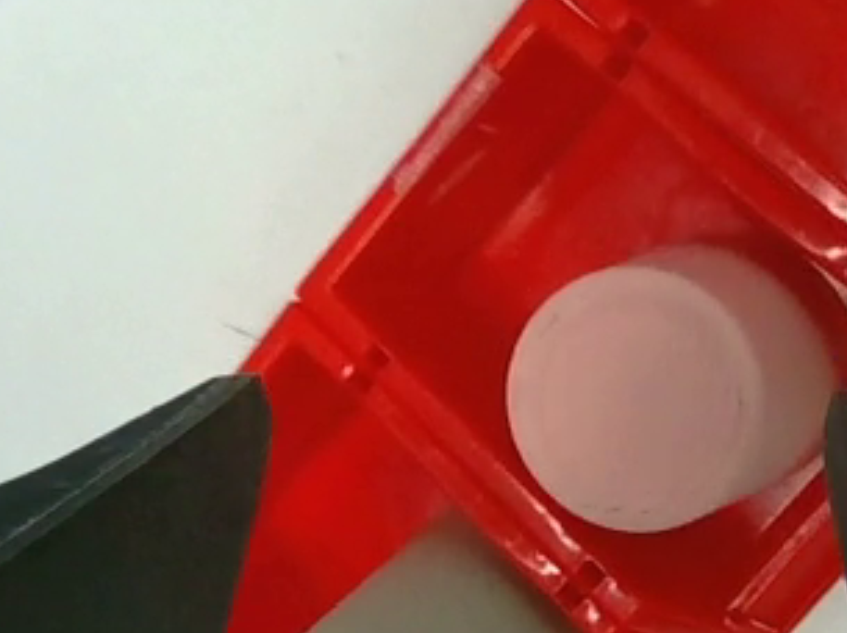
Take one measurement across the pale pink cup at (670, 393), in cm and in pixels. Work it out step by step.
True size ≈ 5.9 cm
Opposite edges: (614, 266), (721, 507)
Size in the image = √((721 − 614)² + (507 − 266)²) = 264 px
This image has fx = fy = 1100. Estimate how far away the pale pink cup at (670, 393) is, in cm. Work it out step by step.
Distance from the camera = focal length × true size ÷ size in the image = 1100 × 5.9 ÷ 264 = 24.6 cm
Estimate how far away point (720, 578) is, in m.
0.340
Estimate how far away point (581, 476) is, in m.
0.252
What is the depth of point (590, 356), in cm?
25.1
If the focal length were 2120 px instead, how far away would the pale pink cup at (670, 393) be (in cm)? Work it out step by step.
Distance from the camera = focal length × true size ÷ size in the image = 2120 × 5.9 ÷ 264 = 47.4 cm
